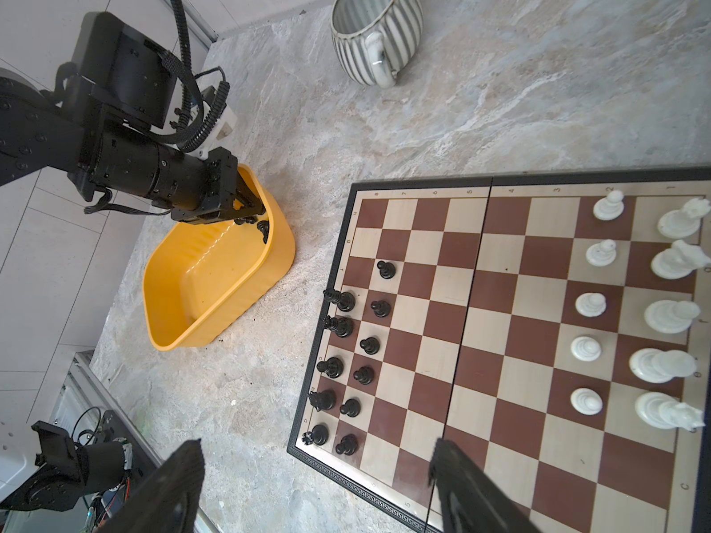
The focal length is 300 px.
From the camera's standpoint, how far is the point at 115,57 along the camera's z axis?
0.761 ft

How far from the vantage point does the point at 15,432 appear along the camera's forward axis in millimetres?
292

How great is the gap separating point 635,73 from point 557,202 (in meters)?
0.121

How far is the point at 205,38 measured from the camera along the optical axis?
673mm

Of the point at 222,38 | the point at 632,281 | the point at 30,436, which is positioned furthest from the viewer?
the point at 222,38

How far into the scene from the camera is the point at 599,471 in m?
0.211

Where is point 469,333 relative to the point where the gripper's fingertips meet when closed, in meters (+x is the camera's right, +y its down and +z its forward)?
(0.107, -0.002, 0.175)

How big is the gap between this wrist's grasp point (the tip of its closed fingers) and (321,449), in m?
0.228

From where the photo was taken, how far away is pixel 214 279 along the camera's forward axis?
0.441m

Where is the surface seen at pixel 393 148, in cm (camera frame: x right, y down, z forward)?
(4.1, -12.8, 37.1)

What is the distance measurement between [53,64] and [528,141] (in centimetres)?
74.7

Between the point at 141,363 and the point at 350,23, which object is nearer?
the point at 350,23

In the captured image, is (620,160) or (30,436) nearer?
(620,160)

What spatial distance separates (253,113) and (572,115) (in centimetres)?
44.6

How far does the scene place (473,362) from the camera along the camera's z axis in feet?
0.843

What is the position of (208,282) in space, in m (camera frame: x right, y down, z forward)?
(-0.233, 0.025, 0.445)

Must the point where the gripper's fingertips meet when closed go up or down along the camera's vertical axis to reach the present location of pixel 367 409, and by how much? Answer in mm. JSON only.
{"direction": "down", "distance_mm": 71}

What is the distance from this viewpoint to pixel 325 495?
28.8 cm

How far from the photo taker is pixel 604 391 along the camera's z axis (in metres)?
0.222

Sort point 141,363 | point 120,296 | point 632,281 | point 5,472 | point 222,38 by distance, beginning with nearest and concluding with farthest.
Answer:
1. point 632,281
2. point 5,472
3. point 141,363
4. point 120,296
5. point 222,38

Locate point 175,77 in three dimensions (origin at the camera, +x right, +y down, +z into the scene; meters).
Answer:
(-0.165, -0.161, 0.265)

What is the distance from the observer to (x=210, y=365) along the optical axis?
40.1 cm

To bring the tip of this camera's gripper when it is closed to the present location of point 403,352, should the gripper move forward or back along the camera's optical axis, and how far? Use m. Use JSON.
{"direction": "forward", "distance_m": 0.193}

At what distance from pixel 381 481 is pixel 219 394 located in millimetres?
242

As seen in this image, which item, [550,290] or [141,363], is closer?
[550,290]

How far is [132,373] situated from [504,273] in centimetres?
58.6

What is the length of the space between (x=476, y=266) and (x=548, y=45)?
21.7 cm
